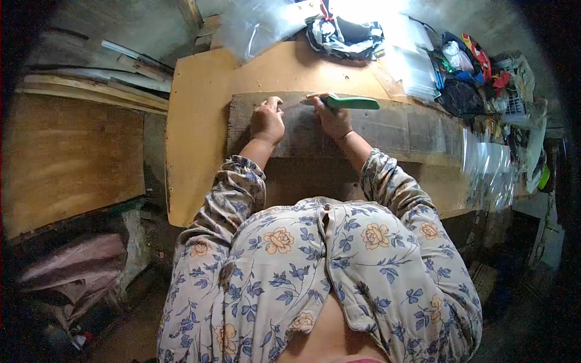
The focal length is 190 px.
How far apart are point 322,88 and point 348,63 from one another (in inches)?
4.71

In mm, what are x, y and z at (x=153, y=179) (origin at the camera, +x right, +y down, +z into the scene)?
(-1198, -13, 1401)

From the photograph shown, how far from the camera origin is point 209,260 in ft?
0.754

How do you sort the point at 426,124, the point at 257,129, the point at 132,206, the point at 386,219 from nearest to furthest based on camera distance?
the point at 386,219, the point at 257,129, the point at 426,124, the point at 132,206

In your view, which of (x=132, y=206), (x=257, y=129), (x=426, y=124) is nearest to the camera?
(x=257, y=129)

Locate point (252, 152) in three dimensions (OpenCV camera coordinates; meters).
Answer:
(-0.061, -0.054, 0.343)

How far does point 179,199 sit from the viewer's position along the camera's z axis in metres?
0.459

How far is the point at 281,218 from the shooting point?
0.250m

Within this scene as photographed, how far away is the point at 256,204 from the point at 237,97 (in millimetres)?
265

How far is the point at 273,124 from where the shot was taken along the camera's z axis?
35.4cm

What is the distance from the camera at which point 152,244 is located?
1.323 m

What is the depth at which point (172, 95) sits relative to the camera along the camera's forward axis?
0.441 meters

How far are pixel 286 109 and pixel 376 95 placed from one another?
25.2 centimetres

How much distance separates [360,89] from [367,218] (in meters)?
0.372

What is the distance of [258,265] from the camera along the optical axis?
18.9 cm

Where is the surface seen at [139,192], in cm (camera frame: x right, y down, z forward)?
(-140.6, 10.7, 140.3)

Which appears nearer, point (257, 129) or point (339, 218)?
point (339, 218)

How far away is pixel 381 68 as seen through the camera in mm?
415

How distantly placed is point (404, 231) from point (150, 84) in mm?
1233

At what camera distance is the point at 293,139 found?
1.347 feet

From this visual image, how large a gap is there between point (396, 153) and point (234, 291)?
17.52 inches

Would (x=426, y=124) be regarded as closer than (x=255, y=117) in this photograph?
No
